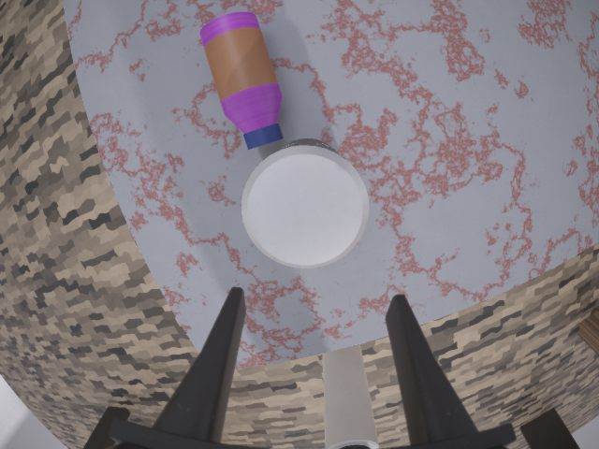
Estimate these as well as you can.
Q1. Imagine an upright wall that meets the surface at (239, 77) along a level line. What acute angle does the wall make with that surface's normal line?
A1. 0 deg

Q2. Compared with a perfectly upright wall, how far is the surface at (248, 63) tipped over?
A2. 67 deg

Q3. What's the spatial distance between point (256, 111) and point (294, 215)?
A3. 10.1 centimeters

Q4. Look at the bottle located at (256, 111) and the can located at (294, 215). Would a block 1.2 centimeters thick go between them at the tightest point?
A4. No

